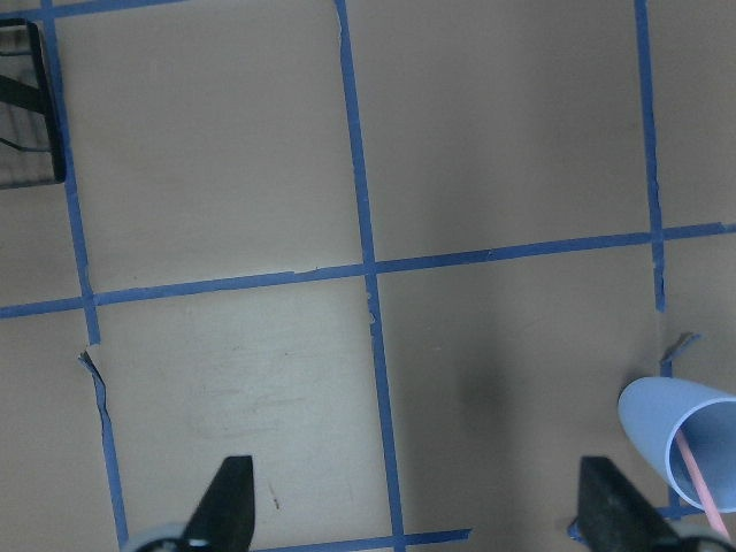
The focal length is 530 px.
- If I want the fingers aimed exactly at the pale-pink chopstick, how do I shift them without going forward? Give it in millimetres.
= right 211 and down 110
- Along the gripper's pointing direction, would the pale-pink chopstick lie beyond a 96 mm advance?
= Yes.
